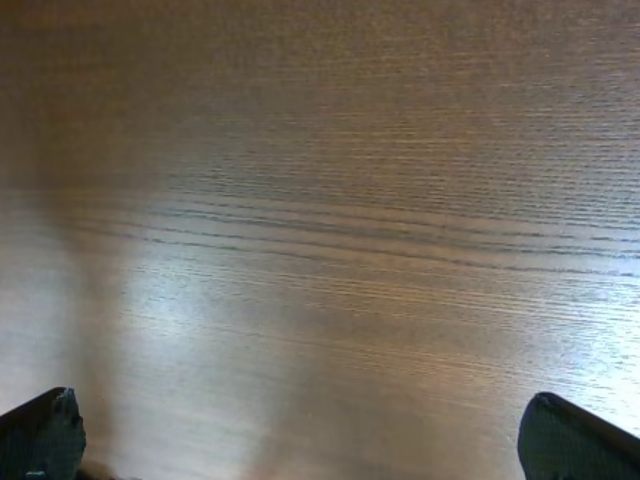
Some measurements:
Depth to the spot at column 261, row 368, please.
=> Close to 34.6 centimeters.
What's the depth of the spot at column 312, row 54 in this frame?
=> Maybe 23.3 centimeters.
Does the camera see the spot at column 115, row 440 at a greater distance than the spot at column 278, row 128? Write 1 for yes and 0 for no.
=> 1
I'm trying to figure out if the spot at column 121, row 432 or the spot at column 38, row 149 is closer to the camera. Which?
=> Looks like the spot at column 38, row 149.
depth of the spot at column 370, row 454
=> Somewhere near 35.5 centimeters.
